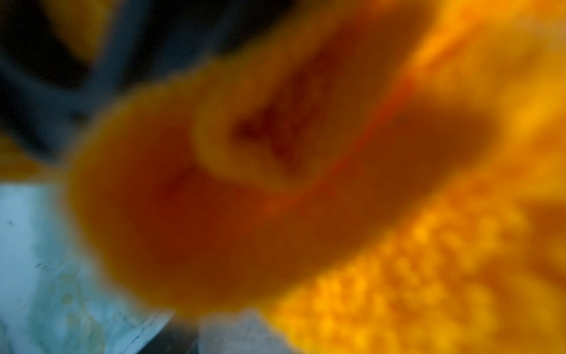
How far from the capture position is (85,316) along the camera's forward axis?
0.101m

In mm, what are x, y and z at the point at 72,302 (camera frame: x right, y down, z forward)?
(-110, 63, 99)

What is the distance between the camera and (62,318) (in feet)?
0.326

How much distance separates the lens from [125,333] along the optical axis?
104 millimetres

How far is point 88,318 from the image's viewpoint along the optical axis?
101 mm

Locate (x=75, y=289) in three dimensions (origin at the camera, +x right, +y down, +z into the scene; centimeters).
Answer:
(-10.7, 5.7, 9.8)

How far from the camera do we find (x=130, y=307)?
102 mm

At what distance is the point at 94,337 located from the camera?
0.340 feet

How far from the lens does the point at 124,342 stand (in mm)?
105

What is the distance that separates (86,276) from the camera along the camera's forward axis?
98mm

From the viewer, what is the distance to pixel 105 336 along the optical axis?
0.104 meters
